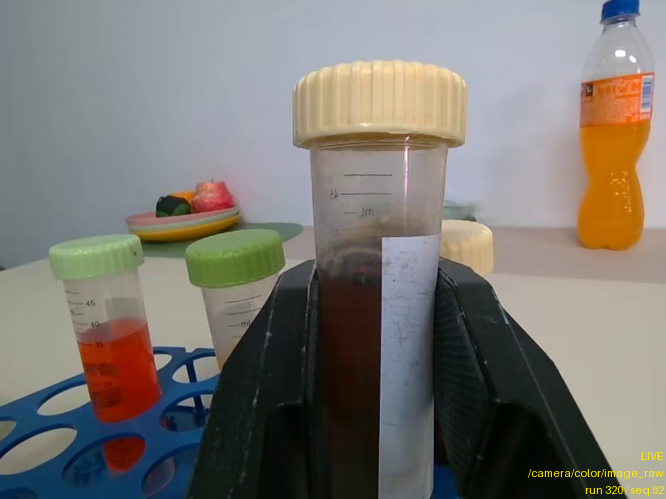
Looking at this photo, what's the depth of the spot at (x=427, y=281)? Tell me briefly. 7.7 cm.
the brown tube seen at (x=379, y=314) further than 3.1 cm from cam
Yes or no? yes
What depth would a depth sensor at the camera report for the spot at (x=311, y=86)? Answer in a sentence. The camera is 7.4 cm from the spot at (x=311, y=86).
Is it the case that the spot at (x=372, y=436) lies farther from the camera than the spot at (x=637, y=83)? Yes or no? no
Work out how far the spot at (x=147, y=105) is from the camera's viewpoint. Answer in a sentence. It's roughly 81.3 cm from the lens.
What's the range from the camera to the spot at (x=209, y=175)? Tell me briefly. 79.7 cm from the camera.
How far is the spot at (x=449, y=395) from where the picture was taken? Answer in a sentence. The depth is 7.2 cm.
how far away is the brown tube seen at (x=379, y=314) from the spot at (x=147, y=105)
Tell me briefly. Best guess: 87.6 cm.
